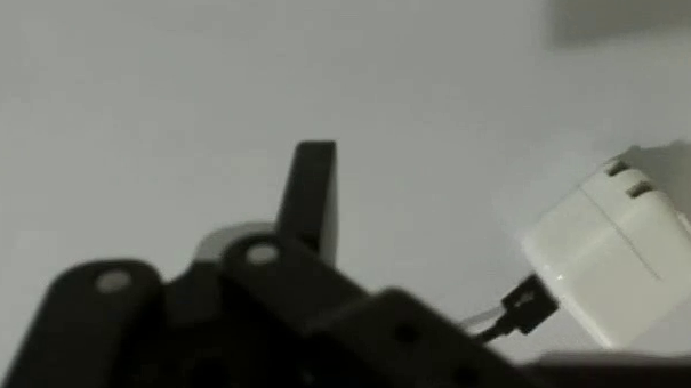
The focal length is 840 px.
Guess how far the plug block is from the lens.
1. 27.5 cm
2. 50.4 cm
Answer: 1.
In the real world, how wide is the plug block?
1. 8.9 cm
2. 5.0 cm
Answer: 2.
